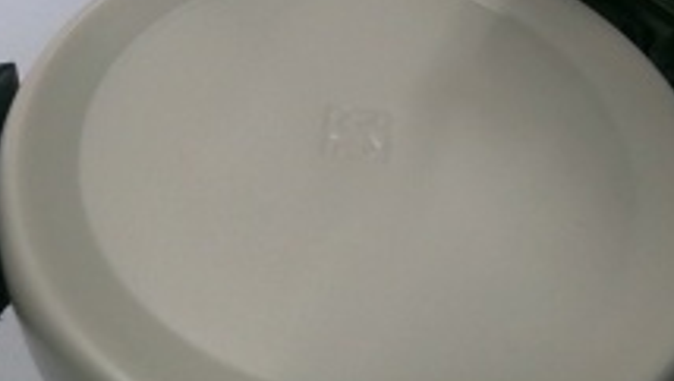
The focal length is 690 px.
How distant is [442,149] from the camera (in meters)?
0.074

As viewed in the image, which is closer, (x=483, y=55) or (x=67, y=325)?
(x=67, y=325)

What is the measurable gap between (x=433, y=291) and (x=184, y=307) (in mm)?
23

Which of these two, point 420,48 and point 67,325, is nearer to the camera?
point 67,325

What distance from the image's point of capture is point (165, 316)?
0.203ft

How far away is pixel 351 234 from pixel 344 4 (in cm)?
3.2

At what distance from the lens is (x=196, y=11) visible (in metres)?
0.083

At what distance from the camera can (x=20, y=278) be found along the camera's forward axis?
6.4 cm

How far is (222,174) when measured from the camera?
71 millimetres

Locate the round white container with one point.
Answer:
(354, 228)

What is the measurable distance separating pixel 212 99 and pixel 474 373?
4.0 centimetres

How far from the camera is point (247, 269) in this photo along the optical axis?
0.065 meters

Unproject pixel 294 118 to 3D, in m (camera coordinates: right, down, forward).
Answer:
(-0.005, -0.008, 0.075)

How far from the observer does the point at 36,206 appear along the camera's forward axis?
67mm

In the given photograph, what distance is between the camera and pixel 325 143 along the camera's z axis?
0.241 ft

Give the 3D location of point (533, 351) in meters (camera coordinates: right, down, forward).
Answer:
(0.018, 0.014, 0.063)
